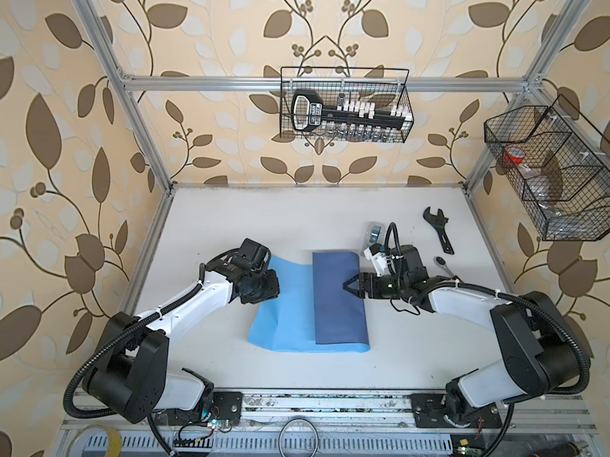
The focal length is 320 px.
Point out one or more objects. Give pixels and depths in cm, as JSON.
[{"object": "black adjustable wrench", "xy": [438, 220], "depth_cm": 111.0}, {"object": "red handled ratchet wrench", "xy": [439, 261], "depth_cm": 100.2}, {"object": "aluminium base rail", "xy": [276, 419], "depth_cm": 74.4}]
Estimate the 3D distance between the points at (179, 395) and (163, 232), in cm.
64.8
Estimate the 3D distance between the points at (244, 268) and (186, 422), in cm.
38.4
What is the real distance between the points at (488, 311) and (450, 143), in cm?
78.2
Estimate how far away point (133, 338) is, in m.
0.468
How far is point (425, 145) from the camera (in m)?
1.115
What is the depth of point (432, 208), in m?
1.144
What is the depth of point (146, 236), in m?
1.150
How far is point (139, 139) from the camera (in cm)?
107.4
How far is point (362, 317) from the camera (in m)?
0.826
